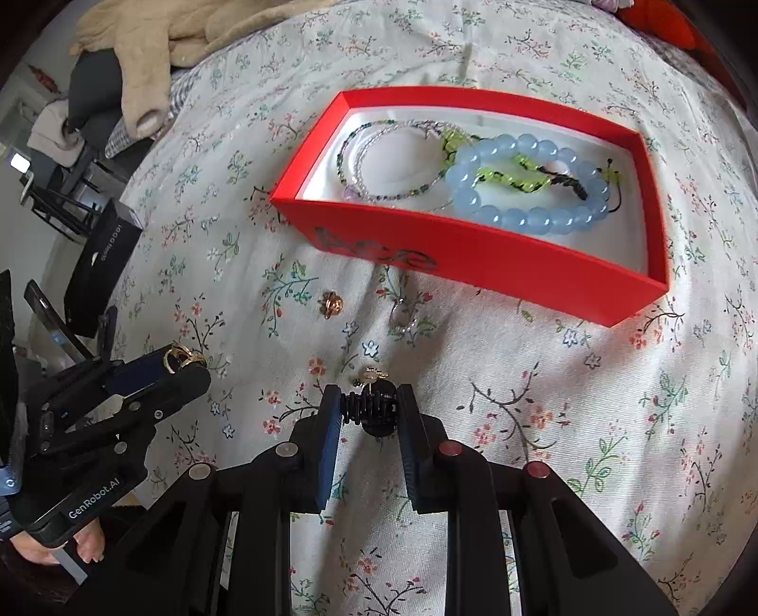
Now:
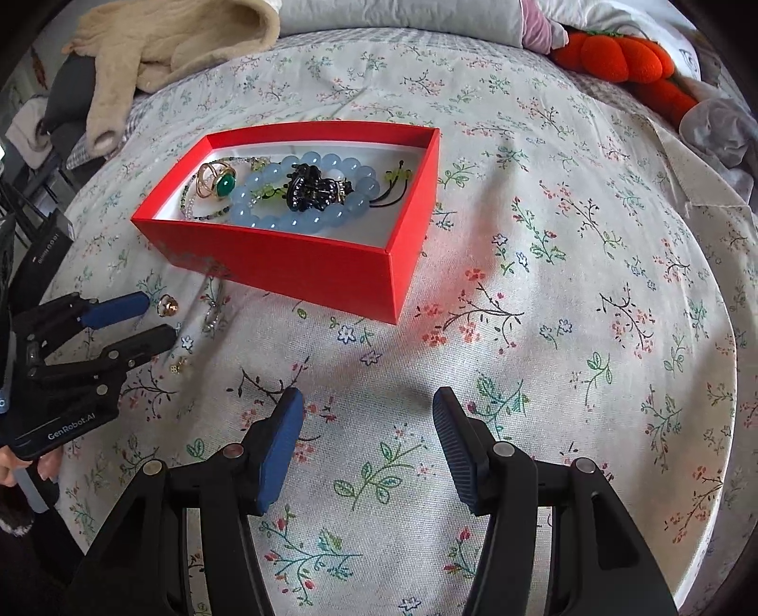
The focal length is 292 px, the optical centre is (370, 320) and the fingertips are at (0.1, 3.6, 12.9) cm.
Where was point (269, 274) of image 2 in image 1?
[499, 276]
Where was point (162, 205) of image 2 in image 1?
[307, 180]
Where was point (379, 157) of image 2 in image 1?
[585, 149]
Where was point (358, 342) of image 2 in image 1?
[579, 344]
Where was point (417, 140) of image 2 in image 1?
[620, 139]
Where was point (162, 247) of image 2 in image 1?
[310, 230]
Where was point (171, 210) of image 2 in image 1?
[322, 185]
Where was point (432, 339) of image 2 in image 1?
[637, 342]
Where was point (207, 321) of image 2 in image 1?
[394, 321]
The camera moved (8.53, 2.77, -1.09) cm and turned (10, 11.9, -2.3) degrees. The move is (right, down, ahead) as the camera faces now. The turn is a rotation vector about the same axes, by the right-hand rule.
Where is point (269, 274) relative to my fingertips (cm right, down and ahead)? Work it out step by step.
Match in image 1: (499, 276)
Lens distortion: too large to triangulate
Depth ≈ 14.0 cm
Right of the camera ≈ -5.1 cm
Down from the camera ≈ -2.3 cm
Offset = (right, down, depth) − fingertips = (-5.1, -2.3, 14.0) − (0.1, 3.6, 12.9) = (-5.2, -5.9, 1.1) cm
Is that point where the fingertips would close? no
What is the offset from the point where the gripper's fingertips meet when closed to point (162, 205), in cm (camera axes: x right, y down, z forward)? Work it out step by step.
Match in image 1: (307, 180)
Lens distortion: too large to triangulate
Depth ≈ 15.6 cm
Right of the camera ≈ -14.8 cm
Down from the camera ≈ -8.2 cm
Offset = (right, down, depth) − fingertips = (-14.8, -8.2, 15.6) − (0.1, 3.6, 12.9) = (-14.9, -11.8, 2.7) cm
Is that point where the fingertips would close? no
